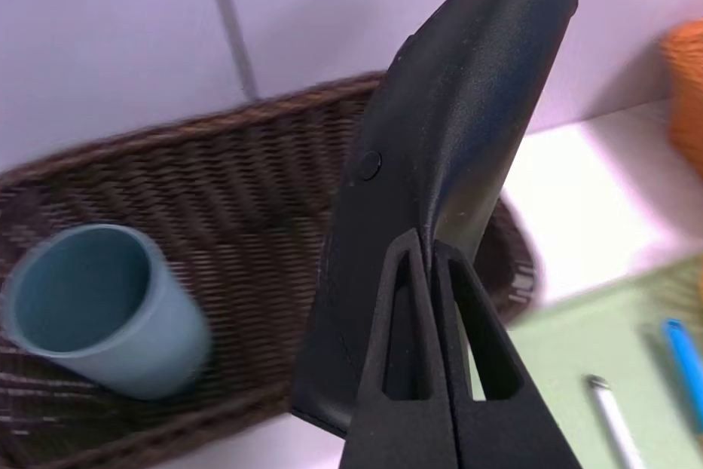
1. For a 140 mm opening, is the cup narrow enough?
Yes.
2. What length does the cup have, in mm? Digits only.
119
